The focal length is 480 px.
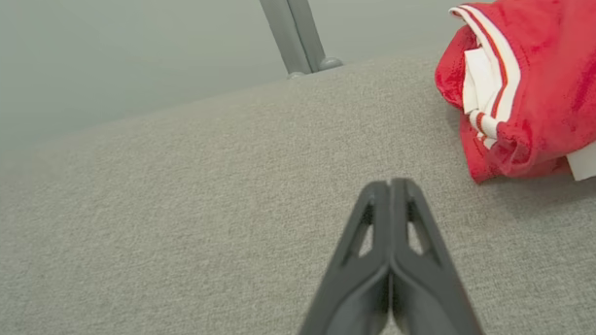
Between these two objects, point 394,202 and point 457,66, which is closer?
point 394,202

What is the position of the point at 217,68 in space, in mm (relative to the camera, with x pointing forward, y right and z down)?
(787, -125, -160)

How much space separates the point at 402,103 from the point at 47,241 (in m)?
0.260

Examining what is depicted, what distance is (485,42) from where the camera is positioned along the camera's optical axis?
27.3cm

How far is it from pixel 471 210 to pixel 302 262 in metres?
0.091

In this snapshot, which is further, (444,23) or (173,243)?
(444,23)

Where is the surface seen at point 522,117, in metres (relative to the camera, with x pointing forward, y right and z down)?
(0.203, 0.102, -0.023)

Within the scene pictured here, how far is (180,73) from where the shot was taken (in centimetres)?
79.4

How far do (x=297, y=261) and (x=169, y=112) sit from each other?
28.7 centimetres

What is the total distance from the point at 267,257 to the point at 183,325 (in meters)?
0.051

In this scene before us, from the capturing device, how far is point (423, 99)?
33.9 cm

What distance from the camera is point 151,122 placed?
0.473 metres

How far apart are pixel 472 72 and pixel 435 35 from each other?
527mm

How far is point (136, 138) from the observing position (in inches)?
17.42

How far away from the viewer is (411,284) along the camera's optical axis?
0.231 feet

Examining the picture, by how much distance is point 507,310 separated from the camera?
0.624ft

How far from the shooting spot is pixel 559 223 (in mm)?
213

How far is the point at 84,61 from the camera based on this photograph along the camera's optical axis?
79.0 centimetres

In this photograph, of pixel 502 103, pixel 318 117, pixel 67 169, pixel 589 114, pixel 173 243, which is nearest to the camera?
pixel 589 114

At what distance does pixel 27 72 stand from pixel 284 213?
688 millimetres

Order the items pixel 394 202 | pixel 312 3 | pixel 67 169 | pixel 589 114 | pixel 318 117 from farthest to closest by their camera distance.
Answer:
pixel 312 3
pixel 67 169
pixel 318 117
pixel 589 114
pixel 394 202

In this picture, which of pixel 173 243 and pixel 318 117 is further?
pixel 318 117

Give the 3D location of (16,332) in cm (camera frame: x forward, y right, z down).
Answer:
(28.1, -15.0, 8.9)
